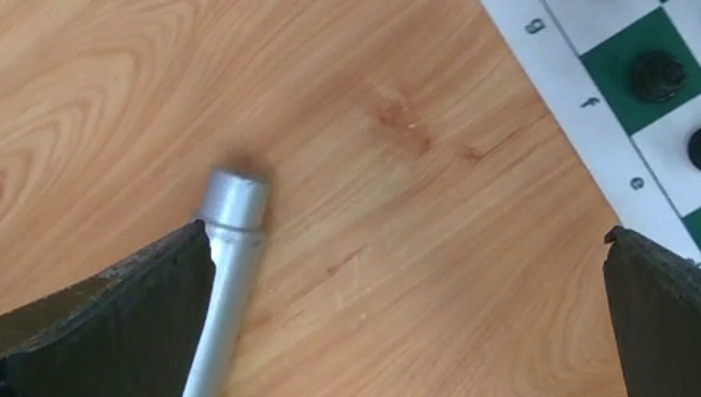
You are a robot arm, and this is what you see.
The estimated depth of the spot at pixel (242,16) from the camera is 29.1 centimeters.
The estimated depth of the spot at pixel (601,75) from the camera is 25.7 centimeters.
The estimated depth of the spot at pixel (528,380) from the camera is 27.8 centimeters.
The estimated depth of the spot at pixel (62,153) from the camera is 31.8 centimeters.
